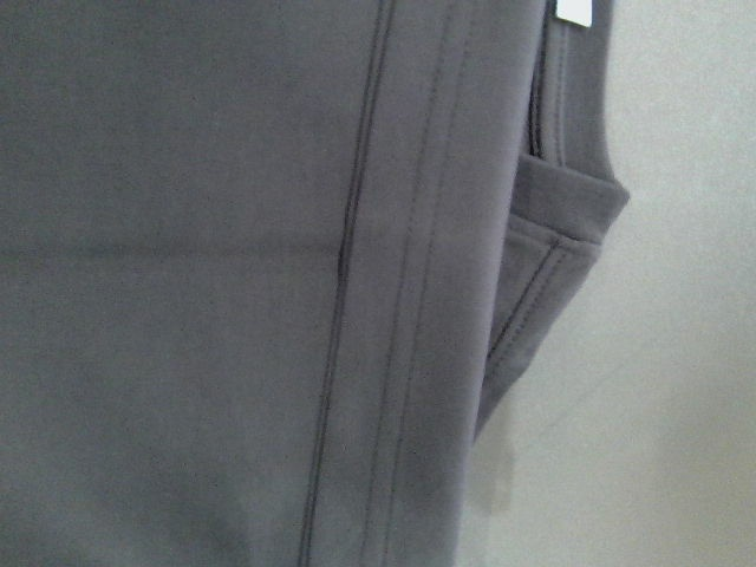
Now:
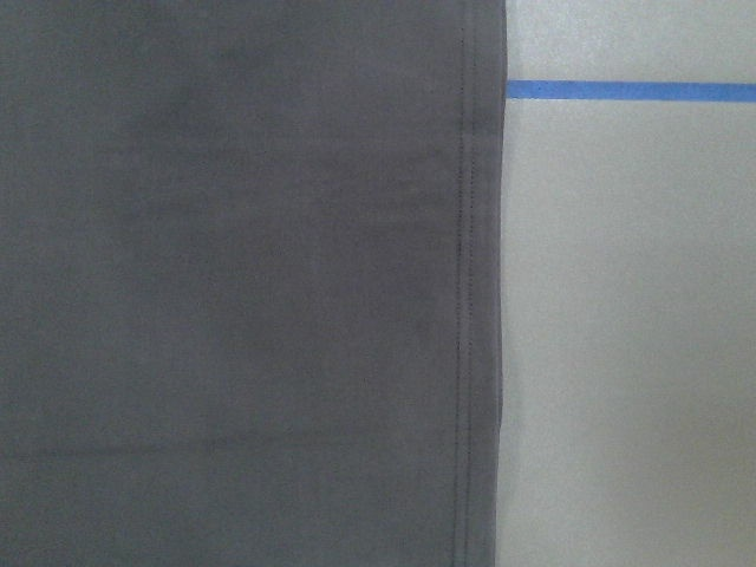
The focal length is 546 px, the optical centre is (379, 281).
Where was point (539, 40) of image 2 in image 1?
out of view
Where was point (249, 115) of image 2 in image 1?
out of view
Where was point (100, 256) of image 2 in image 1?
out of view
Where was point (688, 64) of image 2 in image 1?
out of view
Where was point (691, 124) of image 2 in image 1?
out of view
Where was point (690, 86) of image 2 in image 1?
out of view
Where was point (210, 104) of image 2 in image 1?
out of view
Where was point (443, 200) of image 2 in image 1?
out of view
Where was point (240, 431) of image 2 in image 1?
[158, 232]
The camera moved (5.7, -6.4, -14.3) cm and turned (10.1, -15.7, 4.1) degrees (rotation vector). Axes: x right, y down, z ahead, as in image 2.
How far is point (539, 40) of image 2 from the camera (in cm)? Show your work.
Same point in image 1: out of view, so can't triangulate
Depth ≈ 29.4 cm
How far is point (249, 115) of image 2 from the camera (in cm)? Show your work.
Same point in image 1: out of view, so can't triangulate
Depth ≈ 29.8 cm
